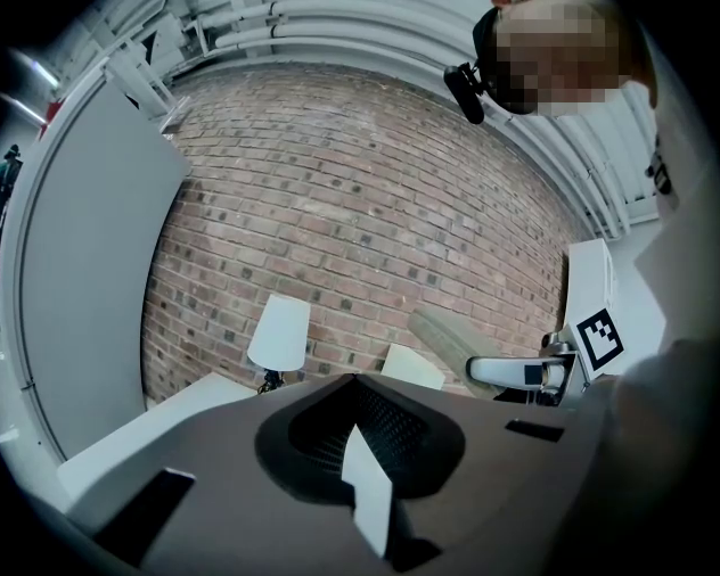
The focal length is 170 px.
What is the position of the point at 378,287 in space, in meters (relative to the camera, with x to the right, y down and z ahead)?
(0.066, -0.002, 0.602)

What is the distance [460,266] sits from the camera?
65.0 centimetres

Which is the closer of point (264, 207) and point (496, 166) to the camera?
point (264, 207)

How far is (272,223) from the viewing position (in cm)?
56.3

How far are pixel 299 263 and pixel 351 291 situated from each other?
206 millimetres

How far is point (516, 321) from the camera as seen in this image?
692mm

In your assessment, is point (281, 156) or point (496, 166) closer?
point (281, 156)

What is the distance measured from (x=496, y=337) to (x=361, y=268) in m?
0.704

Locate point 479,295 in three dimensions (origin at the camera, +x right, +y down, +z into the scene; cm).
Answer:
(51.4, 3.2, 65.8)

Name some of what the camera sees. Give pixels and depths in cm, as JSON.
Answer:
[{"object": "case", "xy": [453, 343], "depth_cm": 18.6}]

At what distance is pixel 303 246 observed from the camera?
0.574m

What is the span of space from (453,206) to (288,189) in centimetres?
68.5

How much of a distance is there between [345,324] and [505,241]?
0.861 meters

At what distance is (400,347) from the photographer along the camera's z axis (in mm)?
544

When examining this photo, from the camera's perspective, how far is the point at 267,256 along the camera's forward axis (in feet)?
1.829

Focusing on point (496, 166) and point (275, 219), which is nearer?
point (275, 219)

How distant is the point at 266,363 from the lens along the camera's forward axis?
36.9 centimetres

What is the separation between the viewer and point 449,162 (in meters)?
0.669
